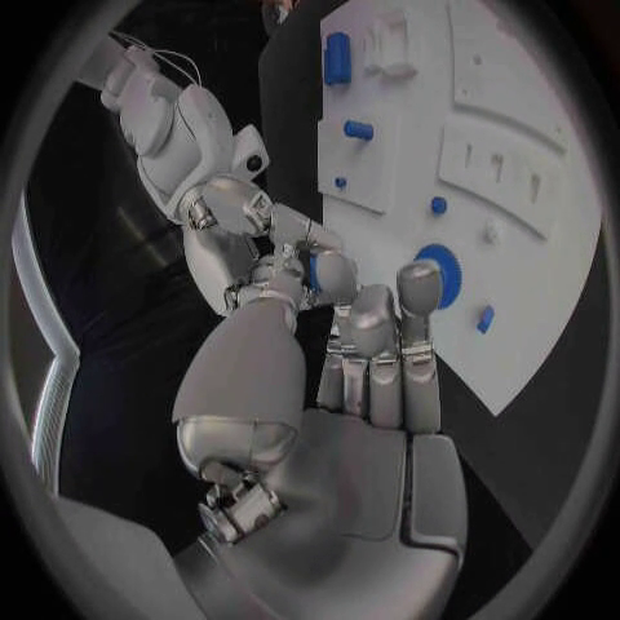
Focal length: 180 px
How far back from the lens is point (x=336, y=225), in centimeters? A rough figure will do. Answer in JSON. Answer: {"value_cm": 31}
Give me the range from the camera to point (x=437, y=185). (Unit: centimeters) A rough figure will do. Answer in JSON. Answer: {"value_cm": 14}
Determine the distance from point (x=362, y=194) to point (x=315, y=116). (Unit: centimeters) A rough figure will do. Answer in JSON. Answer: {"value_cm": 17}
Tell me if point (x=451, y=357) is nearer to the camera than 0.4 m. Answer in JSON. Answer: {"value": true}
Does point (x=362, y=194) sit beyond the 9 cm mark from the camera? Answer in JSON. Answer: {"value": true}
